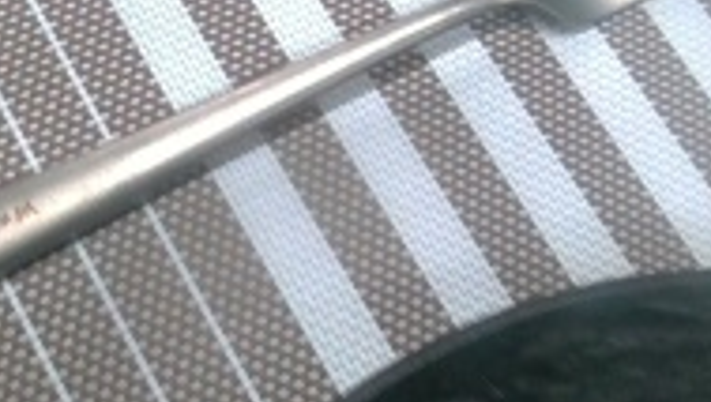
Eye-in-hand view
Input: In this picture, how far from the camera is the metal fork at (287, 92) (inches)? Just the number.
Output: 5.7
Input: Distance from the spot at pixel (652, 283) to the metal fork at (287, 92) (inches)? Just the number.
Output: 2.6
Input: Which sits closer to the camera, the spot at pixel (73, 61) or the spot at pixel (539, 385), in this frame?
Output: spot at pixel (539, 385)
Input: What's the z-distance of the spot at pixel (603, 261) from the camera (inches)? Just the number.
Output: 5.8
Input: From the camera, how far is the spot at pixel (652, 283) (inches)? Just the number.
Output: 4.8
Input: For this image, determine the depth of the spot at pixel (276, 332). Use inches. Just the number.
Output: 5.1
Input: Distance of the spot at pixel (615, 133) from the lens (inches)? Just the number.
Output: 6.2
